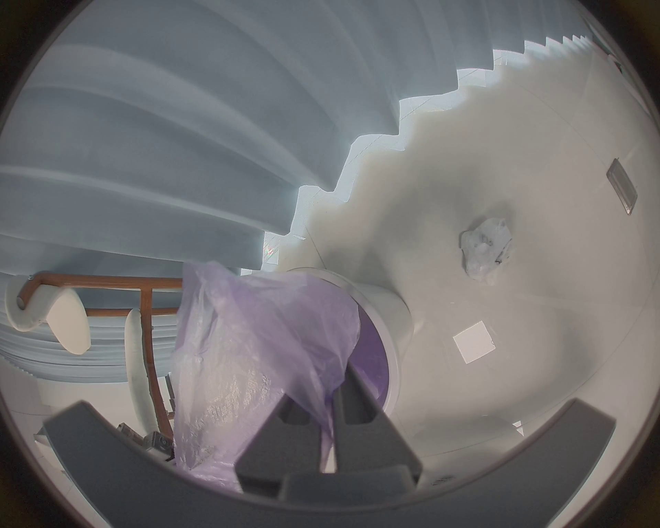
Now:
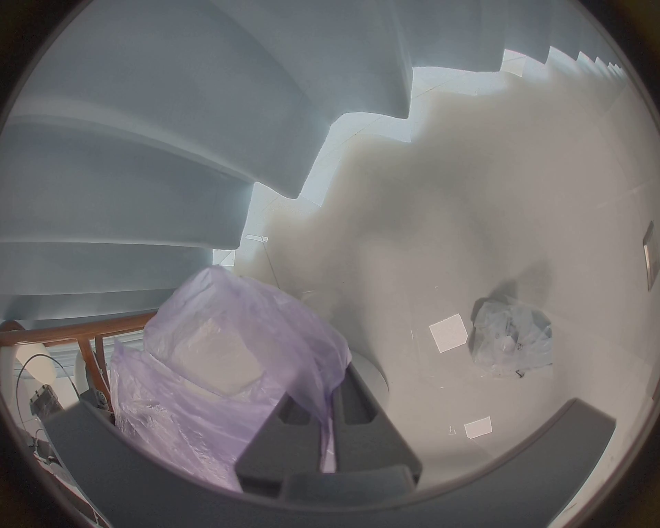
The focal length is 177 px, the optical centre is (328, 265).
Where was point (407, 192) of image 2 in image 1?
[403, 178]
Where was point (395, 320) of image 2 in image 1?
[407, 259]
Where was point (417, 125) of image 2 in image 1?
[407, 137]
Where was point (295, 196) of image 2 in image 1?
[332, 190]
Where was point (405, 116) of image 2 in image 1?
[397, 133]
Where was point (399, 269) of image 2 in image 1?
[405, 224]
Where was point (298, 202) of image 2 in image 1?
[333, 195]
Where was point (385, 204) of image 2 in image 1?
[391, 187]
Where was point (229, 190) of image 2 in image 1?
[284, 189]
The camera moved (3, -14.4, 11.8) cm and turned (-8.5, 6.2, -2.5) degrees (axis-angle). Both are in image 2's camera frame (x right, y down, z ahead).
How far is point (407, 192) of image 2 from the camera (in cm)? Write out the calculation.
Same point in image 1: (403, 178)
Lens distortion: too large to triangulate
Depth by eye ≈ 23.9 cm
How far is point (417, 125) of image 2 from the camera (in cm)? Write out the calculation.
Same point in image 1: (407, 137)
Lens distortion: too large to triangulate
Depth by eye ≈ 22.1 cm
